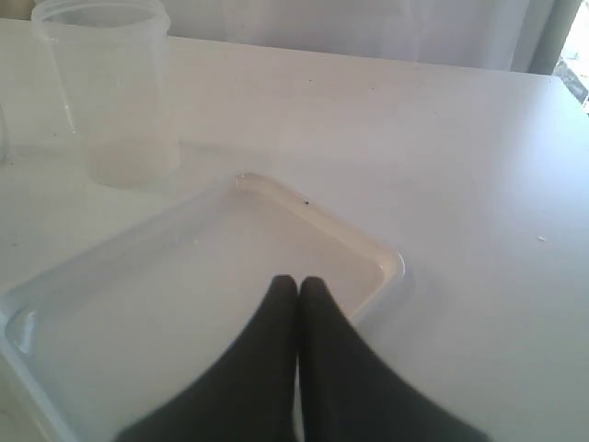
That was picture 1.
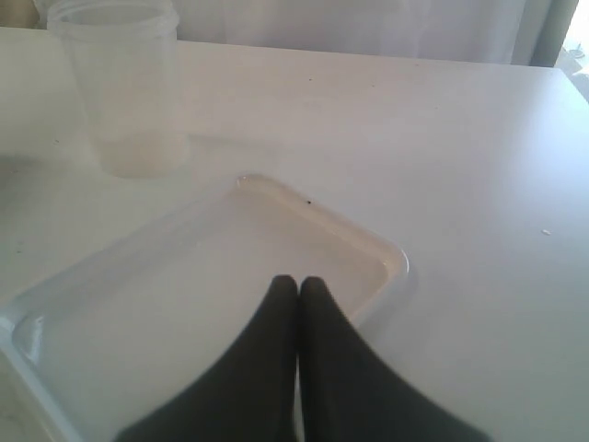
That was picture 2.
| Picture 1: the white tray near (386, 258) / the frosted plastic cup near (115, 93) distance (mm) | 226 |
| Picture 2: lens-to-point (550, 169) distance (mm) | 429 |
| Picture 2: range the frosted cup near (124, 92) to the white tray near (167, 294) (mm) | 149 |
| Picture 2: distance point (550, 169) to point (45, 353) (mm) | 433 |
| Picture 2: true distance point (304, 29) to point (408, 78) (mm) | 196 |
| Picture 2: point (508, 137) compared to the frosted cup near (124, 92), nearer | frosted cup near (124, 92) |
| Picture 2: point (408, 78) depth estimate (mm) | 623 |
